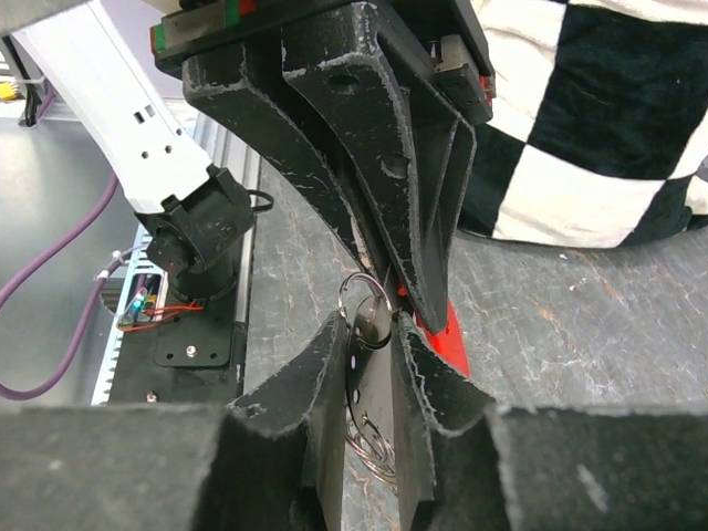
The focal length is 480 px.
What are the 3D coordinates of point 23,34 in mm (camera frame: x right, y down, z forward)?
(-213, -149, 317)

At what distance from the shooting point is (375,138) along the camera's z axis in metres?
0.13

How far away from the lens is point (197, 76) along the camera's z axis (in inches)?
4.54

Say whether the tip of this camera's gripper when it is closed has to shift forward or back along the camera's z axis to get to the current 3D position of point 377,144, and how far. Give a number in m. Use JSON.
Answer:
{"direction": "back", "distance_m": 0.022}

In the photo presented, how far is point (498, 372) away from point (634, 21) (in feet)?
1.14

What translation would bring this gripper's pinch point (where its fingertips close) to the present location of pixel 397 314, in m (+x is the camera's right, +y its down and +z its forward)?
(0.008, -0.003, -0.011)

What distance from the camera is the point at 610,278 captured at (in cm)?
57.9

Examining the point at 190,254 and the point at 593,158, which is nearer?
the point at 190,254

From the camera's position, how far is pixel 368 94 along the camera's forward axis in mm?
110

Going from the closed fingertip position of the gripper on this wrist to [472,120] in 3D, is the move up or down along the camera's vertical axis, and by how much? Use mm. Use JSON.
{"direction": "up", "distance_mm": 71}

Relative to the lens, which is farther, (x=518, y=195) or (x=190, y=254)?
(x=518, y=195)

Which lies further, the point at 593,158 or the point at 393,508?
the point at 593,158

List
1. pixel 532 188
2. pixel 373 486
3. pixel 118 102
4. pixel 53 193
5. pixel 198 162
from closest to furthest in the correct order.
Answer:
1. pixel 118 102
2. pixel 198 162
3. pixel 373 486
4. pixel 532 188
5. pixel 53 193

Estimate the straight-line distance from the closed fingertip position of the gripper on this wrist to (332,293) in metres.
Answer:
0.38

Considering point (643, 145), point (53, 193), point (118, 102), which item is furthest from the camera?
point (53, 193)

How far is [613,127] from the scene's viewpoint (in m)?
0.46

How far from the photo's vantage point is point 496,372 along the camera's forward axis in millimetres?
491

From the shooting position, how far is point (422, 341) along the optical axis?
4.52 inches

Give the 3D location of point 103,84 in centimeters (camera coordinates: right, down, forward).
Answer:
(-17.2, -12.5, 33.5)

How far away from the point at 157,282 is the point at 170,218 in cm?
16.0

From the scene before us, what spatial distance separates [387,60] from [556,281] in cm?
51.7

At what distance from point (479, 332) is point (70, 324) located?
16.43 inches

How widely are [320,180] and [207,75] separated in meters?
0.04

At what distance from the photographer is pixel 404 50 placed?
0.376ft

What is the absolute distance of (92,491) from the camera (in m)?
0.03

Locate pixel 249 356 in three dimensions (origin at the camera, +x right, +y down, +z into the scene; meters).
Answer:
(-0.103, 0.090, 0.478)

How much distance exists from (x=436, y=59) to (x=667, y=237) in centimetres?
63.6
